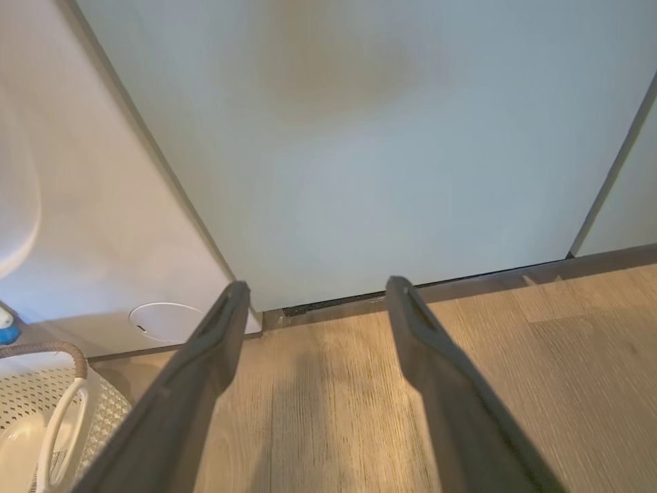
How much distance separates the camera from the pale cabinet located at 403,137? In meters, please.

Around 0.278 m.

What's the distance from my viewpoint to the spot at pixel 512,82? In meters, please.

I'd say 0.253 m.

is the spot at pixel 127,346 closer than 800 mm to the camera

yes

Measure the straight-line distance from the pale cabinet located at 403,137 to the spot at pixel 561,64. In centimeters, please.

Straight line: 12.6 cm.

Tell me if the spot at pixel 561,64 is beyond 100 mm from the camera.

yes

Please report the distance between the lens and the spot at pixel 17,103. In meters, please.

Close to 0.225 m.

